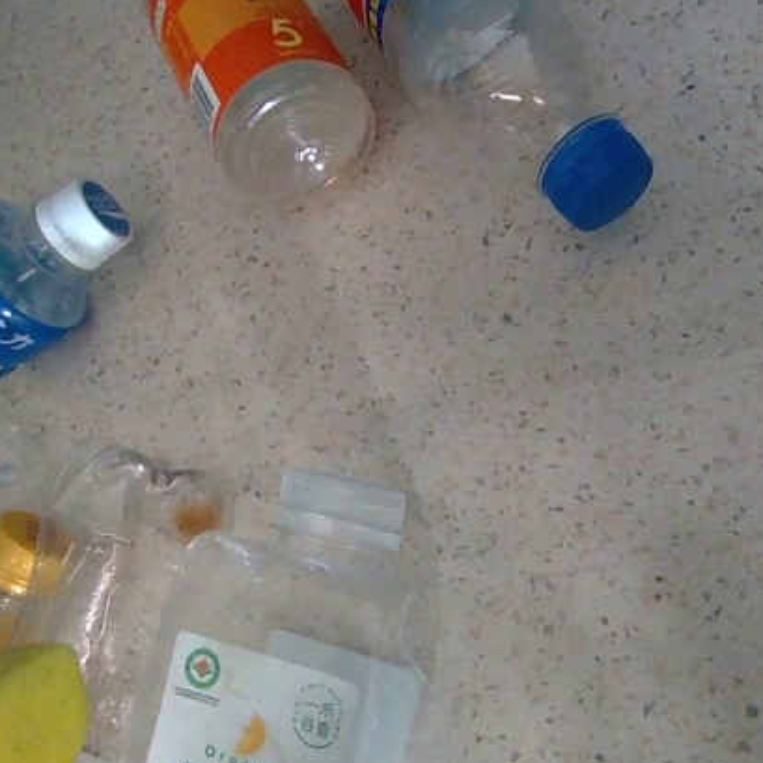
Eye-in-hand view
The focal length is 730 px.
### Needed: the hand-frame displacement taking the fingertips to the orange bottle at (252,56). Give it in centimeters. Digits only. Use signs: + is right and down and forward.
[-6.2, -7.0, 19.8]

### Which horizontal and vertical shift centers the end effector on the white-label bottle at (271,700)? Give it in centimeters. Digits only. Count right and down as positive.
[-4.6, 9.0]

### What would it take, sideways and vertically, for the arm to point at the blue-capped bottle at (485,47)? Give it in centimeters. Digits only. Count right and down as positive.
[1.4, -7.3]

